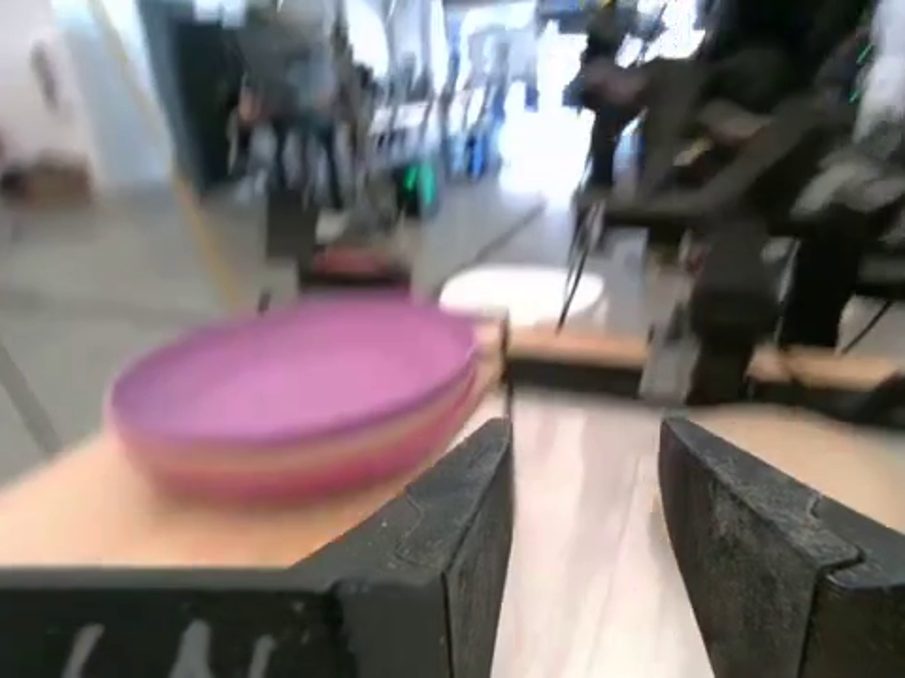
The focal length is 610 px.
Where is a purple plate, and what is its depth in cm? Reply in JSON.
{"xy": [312, 370], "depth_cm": 38.2}
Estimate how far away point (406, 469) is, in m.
0.31
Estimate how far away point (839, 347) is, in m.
0.85
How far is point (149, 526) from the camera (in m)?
0.28
